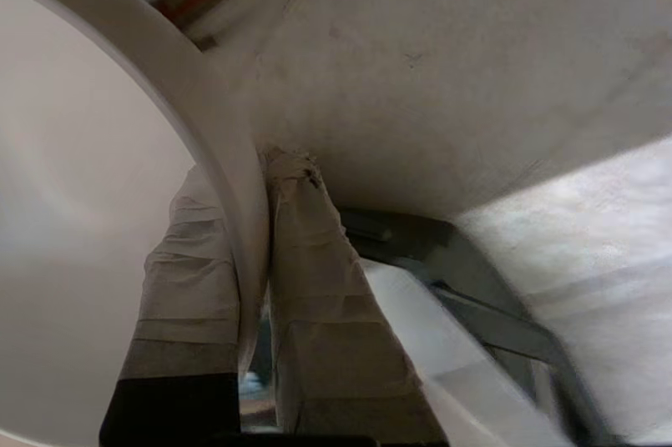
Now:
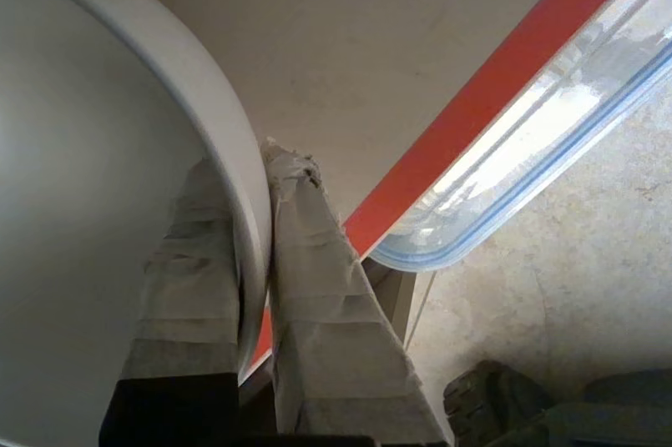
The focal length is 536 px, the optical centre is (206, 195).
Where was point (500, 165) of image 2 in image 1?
out of view
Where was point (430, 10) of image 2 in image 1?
out of view
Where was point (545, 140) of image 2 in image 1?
out of view
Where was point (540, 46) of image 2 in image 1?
out of view
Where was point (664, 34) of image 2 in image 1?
out of view
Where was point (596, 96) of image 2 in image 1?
out of view
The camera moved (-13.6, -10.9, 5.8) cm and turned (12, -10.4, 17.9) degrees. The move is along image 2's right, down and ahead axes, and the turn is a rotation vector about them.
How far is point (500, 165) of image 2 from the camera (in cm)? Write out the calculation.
Match in image 1: out of view, so can't triangulate
Depth ≈ 29.1 cm
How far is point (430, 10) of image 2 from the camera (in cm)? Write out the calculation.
Match in image 1: out of view, so can't triangulate
Depth ≈ 10.6 cm
